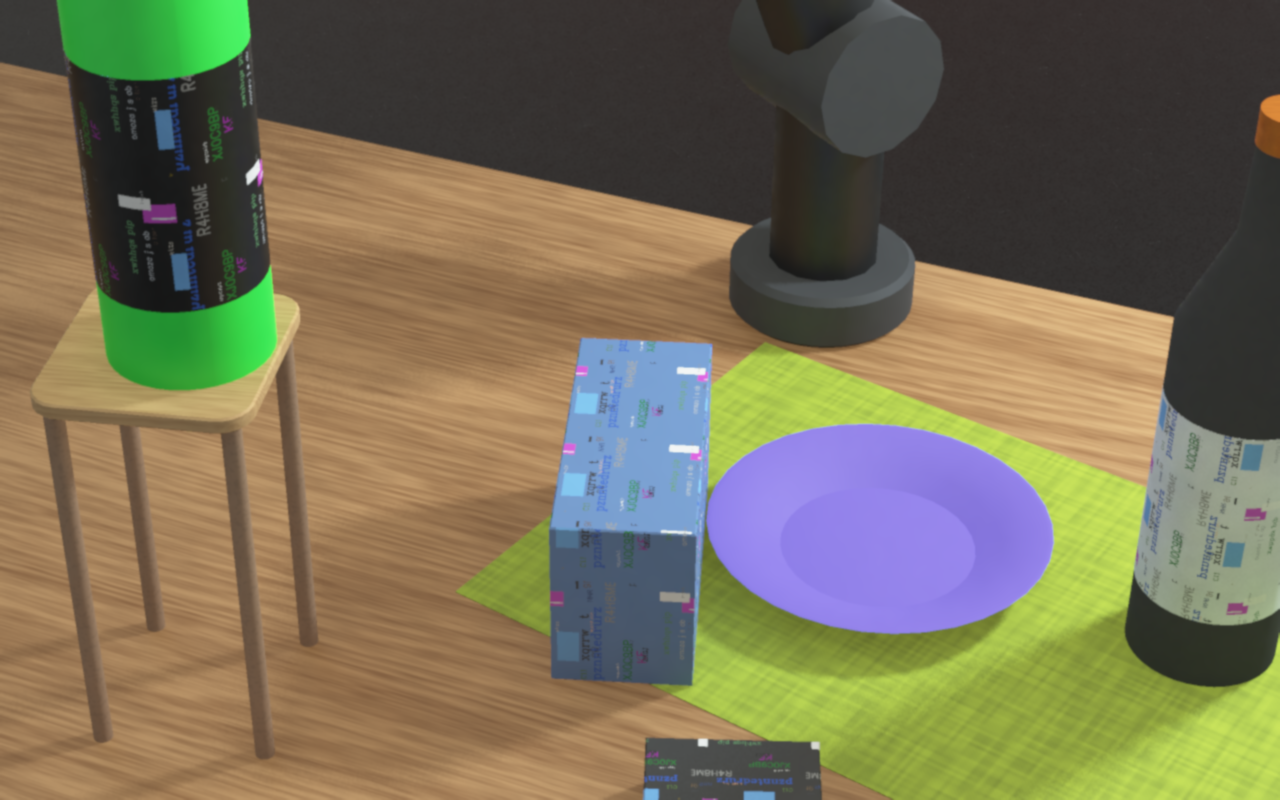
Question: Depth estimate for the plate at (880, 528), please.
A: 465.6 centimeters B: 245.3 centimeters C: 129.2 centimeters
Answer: C: 129.2 centimeters

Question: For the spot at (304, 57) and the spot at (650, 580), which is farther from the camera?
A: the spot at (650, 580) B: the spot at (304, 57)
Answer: B: the spot at (304, 57)

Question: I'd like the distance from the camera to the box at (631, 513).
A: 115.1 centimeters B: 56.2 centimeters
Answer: A: 115.1 centimeters

